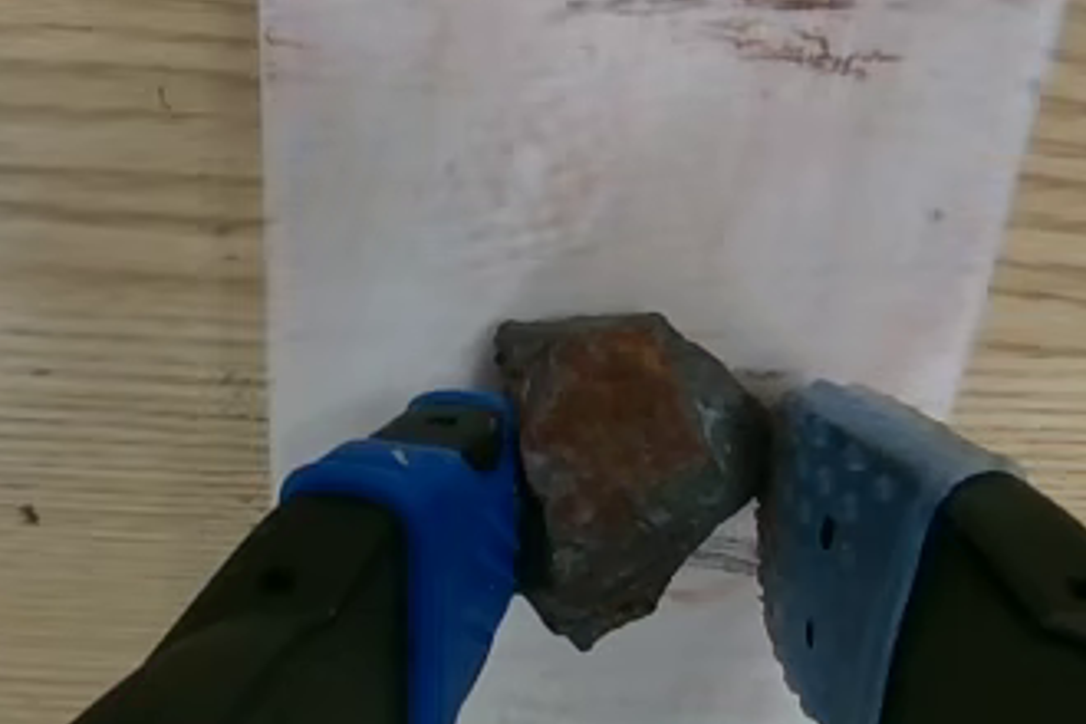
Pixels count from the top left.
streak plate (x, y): (452, 60)
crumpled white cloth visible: no
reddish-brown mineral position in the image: (610, 449)
